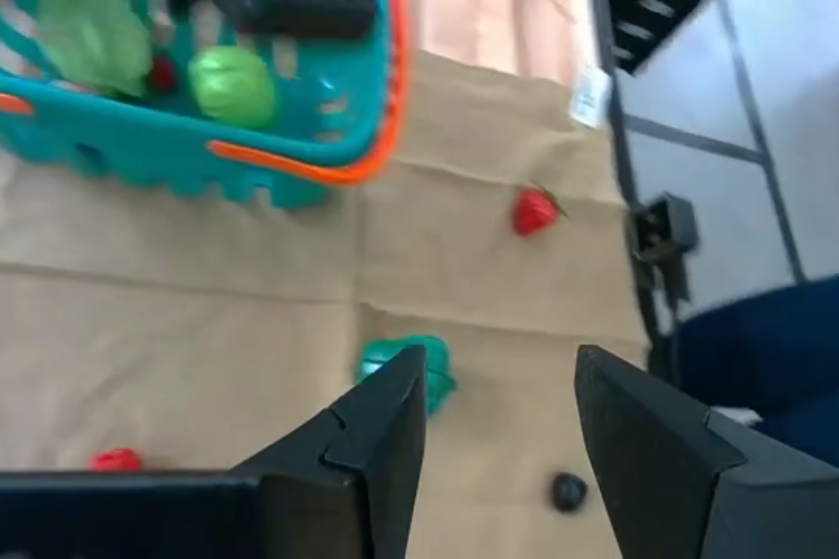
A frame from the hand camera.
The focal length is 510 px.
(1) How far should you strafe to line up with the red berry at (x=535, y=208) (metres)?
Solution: right: 0.041
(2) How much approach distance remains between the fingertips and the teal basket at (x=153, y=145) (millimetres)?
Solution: 146
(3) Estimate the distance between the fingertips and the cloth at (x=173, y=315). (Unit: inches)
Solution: 9.5
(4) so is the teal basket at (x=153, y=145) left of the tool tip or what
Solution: yes
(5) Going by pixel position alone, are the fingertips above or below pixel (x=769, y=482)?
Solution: above
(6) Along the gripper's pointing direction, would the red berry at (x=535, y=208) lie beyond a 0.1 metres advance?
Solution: yes
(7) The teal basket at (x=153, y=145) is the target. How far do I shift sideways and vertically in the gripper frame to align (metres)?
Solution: left: 0.157, then up: 0.037
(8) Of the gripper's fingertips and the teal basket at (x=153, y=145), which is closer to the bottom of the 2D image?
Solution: the gripper's fingertips
